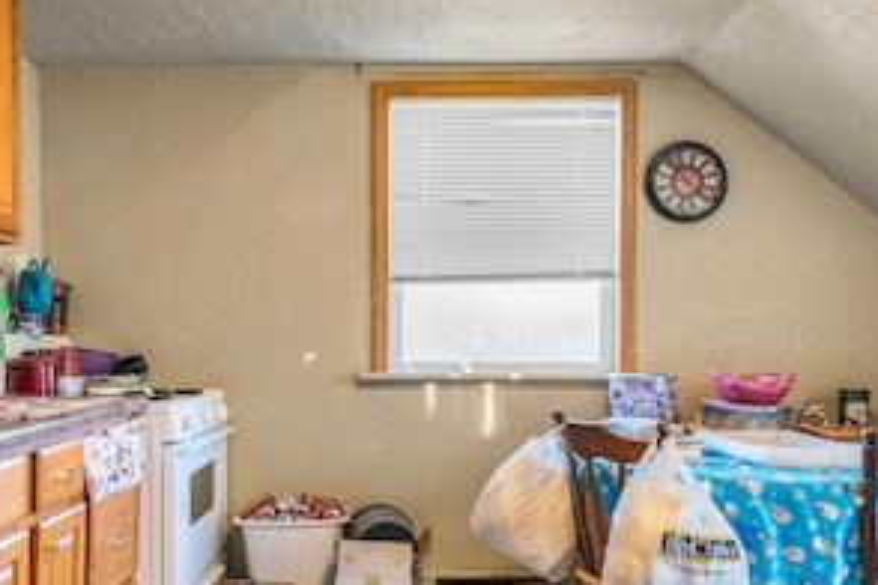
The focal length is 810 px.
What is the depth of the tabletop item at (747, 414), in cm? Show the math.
Edge pixels: (700, 413), (793, 416)
Actual span ≈ 34.6 cm
Span in the image = √((793 − 700)² + (416 − 413)²) = 93 px
Depth = focal length × actual span / span in the image = 810 × 34.6 / 93 = 301.4 cm
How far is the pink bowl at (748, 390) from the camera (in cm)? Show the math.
Edge pixels: (710, 381), (794, 382)
Actual span ≈ 32.0 cm
Span in the image = √((794 − 710)² + (382 − 381)²) = 84 px
Depth = focal length × actual span / span in the image = 810 × 32.0 / 84 = 308.6 cm
